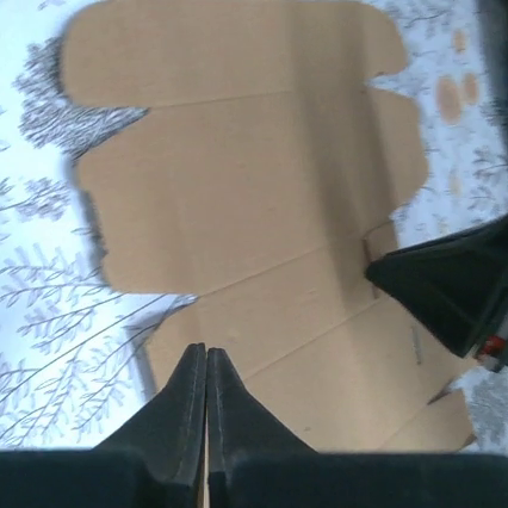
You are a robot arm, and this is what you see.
<question>How much distance separates the camera from the sheet at <245, 156>? A rough figure will do. Write numbers in words.</question>
<answer>Eleven inches.</answer>
<question>Is the sheet at <245, 156> to your left, gripper-wise?</question>
<answer>No.</answer>
